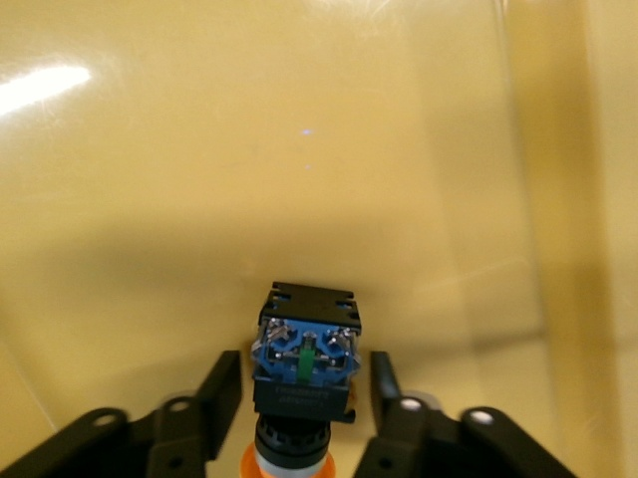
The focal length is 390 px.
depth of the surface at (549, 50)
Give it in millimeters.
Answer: 117 millimeters
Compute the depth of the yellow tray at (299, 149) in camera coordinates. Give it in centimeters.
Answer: 13.7 centimeters
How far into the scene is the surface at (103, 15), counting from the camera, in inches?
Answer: 4.8 inches
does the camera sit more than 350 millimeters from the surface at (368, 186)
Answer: No
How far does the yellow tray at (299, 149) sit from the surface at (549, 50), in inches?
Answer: 3.3 inches
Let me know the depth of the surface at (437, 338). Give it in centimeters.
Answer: 16.1 centimeters
